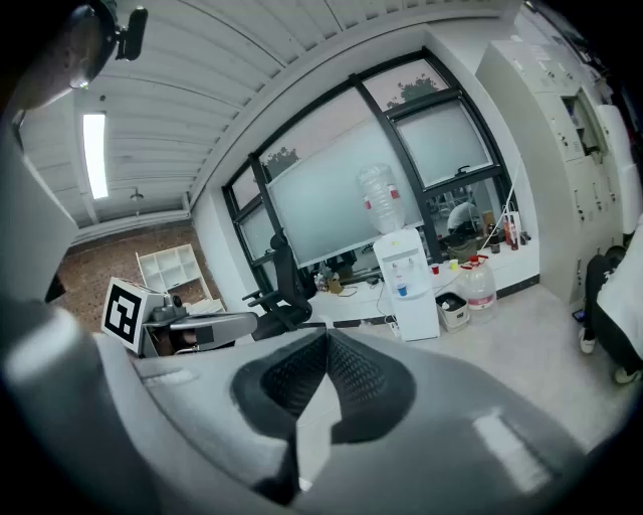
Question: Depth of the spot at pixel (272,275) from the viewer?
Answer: 260.4 cm.

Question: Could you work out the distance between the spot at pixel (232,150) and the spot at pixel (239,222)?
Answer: 118.4 cm.

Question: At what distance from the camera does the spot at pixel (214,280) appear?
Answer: 283.1 cm.

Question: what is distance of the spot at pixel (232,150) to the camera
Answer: 172.9 cm.

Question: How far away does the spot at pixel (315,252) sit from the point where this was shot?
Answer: 196.4 cm.

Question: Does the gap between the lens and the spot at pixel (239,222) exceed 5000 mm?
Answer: No.

